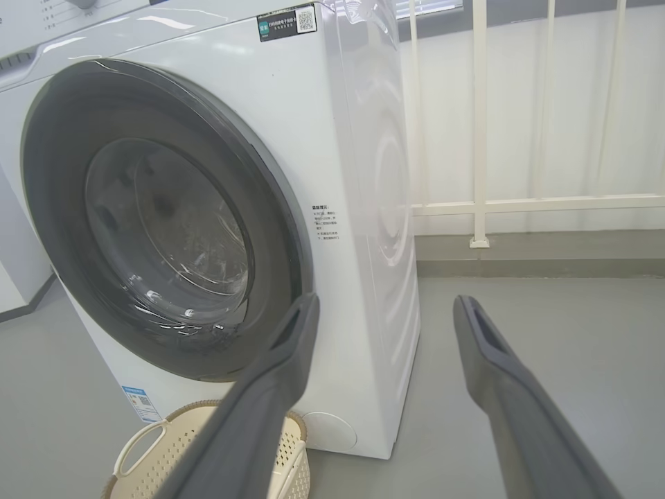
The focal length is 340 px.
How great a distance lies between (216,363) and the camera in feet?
1.892

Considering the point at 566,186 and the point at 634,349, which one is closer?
the point at 634,349

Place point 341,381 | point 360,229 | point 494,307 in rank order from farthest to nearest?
point 494,307 > point 341,381 > point 360,229

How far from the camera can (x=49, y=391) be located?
1052 mm

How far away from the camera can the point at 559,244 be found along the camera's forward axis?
46.39 inches

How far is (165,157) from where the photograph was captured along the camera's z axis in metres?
0.522

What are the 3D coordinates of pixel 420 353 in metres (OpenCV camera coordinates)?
(0.233, 0.281, 0.878)

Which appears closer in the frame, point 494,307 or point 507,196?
point 494,307

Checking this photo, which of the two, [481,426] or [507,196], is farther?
[507,196]

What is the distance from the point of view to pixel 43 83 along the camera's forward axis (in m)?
0.521

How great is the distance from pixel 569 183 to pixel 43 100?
4.502 feet

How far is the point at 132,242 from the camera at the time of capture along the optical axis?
2.124 feet

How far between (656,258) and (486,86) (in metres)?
0.788

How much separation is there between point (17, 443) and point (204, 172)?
930 millimetres

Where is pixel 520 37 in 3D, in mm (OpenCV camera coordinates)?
(593, -675, 1051)

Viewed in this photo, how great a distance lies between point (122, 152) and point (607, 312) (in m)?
1.189

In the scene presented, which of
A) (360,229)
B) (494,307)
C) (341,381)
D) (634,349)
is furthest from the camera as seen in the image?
(494,307)

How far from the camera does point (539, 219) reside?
1256 millimetres

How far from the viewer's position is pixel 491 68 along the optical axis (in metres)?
1.112

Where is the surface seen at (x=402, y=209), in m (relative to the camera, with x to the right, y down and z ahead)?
(0.146, -0.083, 0.711)

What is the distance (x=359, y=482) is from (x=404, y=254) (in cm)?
45.5

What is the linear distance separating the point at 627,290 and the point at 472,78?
85.9 cm

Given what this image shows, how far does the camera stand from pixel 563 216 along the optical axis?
4.007 feet
